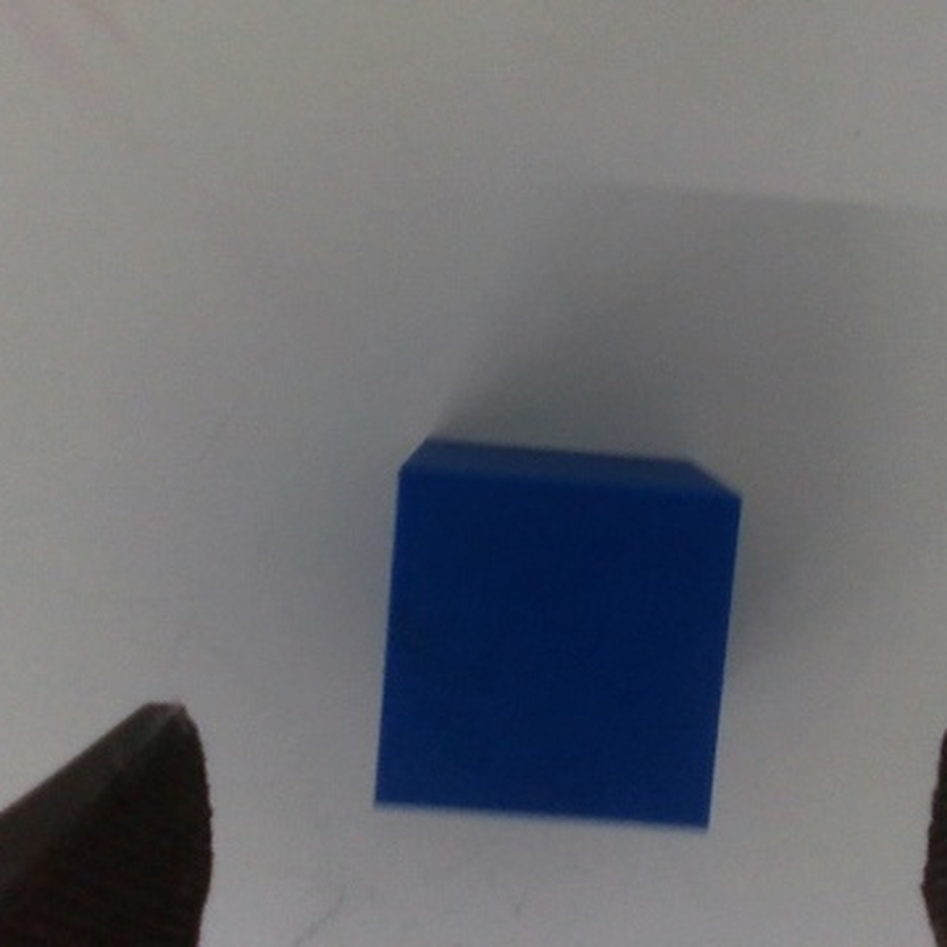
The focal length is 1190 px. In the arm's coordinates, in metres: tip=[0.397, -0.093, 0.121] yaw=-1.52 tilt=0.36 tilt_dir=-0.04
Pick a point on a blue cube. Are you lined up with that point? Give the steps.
Blue cube: at (561, 632)
Going straight down, the gripper lands at: (538, 710)
Offset right in the image ≈ 0.003 m
Offset up in the image ≈ 0.011 m
Image right, in the arm's axes = (cos(yaw), sin(yaw)) = (cos(-1.52), sin(-1.52)) = (0.051, -0.999)
Image up, in the arm's axes = (-sin(yaw), cos(yaw)) = (0.999, 0.051)
Move = offset right * image right + offset up * image up = 0.003 * (0.051, -0.999) + 0.011 * (0.999, 0.051) = (0.011, -0.002) m
New position = tip + move = (0.397, -0.093) + (0.011, -0.002) = (0.408, -0.095) m
Distance to move = sqrt(0.011^2 + (-0.002)^2) = 0.011 m
Lined up (within 0.02 m)? 0.011 < 0.02, so yes
